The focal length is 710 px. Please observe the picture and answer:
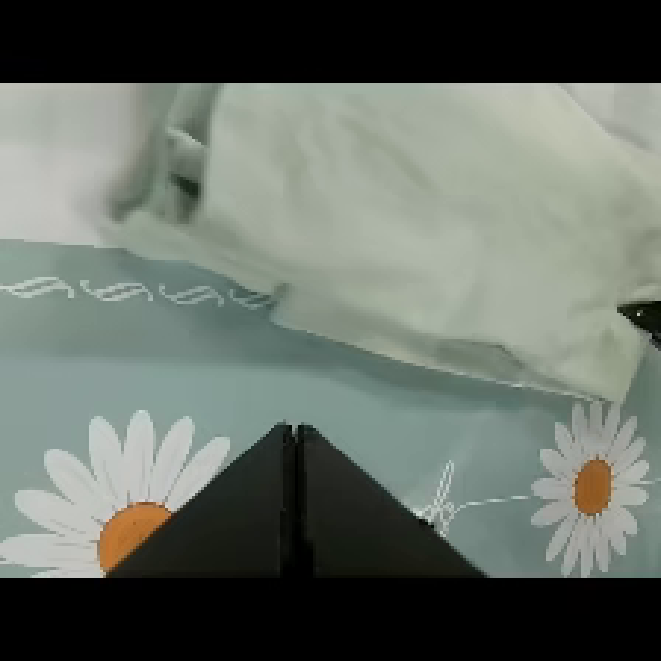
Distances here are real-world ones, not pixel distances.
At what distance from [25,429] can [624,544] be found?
404 millimetres

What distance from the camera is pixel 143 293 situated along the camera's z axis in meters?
0.31

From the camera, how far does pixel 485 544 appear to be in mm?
425

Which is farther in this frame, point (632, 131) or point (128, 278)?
point (632, 131)

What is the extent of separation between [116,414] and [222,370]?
0.174ft

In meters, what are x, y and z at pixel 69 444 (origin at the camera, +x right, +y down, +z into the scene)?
(-0.101, 0.043, 0.301)

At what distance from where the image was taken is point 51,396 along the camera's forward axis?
0.30m

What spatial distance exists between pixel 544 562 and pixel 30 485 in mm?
319

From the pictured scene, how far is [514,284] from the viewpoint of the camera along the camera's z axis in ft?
1.39

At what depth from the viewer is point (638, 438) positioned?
495 millimetres

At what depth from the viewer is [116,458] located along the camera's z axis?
0.31 metres

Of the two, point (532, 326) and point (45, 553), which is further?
point (532, 326)

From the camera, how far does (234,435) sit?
33.9 cm

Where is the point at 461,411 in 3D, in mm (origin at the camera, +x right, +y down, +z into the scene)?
(89, 40, 411)

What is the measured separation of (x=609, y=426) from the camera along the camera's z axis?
47.8cm

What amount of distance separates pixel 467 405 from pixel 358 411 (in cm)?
7.7

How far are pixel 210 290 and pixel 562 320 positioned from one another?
235 millimetres

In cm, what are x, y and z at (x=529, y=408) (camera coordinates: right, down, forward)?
(13.7, 4.1, 43.9)

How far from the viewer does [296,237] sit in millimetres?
350

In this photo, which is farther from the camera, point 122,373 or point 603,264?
point 603,264

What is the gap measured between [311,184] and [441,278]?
0.09 metres
